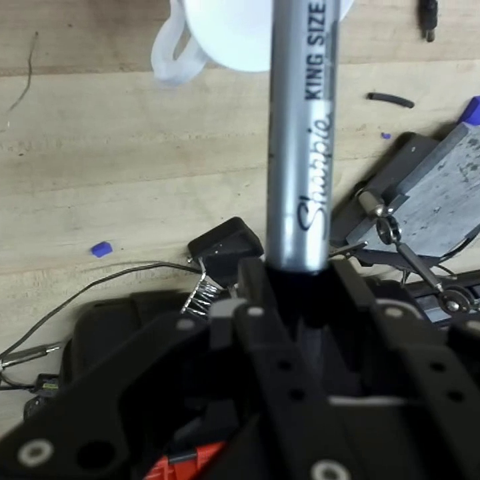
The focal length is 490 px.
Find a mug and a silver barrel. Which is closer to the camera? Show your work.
Mug: at (228, 24), depth ≈ 20.2 cm
Silver barrel: at (305, 39), depth ≈ 14.6 cm
Comparison: 14.6 < 20.2
Answer: silver barrel
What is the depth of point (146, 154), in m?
0.345
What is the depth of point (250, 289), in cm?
14.8
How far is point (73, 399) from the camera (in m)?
0.093
